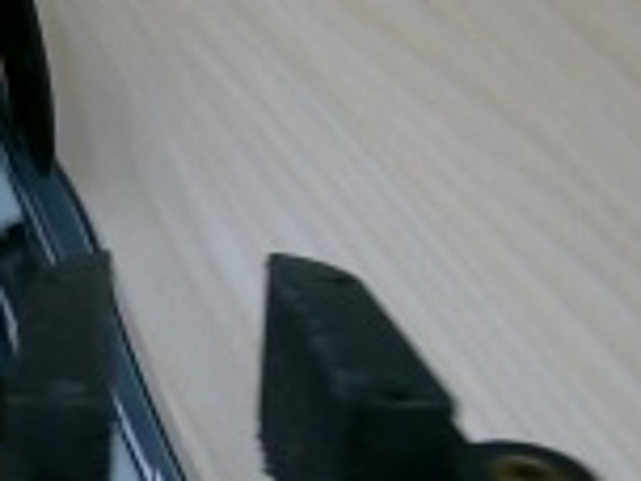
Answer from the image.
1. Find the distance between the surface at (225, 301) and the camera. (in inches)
Approximately 10.3 inches.
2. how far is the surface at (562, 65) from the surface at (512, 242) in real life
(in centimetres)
Approximately 7.4 centimetres.
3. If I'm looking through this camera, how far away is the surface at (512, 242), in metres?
Approximately 0.290 metres.
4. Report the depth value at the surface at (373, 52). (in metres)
Approximately 0.319 metres.
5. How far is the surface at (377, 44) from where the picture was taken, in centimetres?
Approximately 32.2 centimetres.
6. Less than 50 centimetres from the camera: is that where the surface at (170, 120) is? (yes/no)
Yes.
